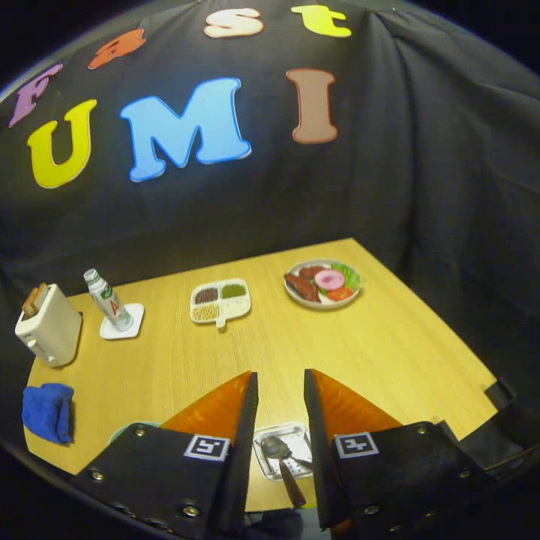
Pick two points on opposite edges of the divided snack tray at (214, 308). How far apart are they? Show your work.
Physical size ≈ 16.1 cm
Edge pixels: (189, 310), (250, 299)
Size in the image = √((250 - 189)² + (310 - 299)²) = 62 px
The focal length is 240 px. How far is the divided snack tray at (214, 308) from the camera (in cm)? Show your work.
Distance = focal length · physical size / size in the image = 240 · 16.1 / 62 = 62.3 cm
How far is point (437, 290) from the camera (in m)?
0.690
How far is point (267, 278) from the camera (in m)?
0.681
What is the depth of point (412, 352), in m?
0.439
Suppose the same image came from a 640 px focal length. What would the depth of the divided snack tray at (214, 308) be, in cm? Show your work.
Distance = focal length · physical size / size in the image = 640 · 16.1 / 62 = 166.2 cm
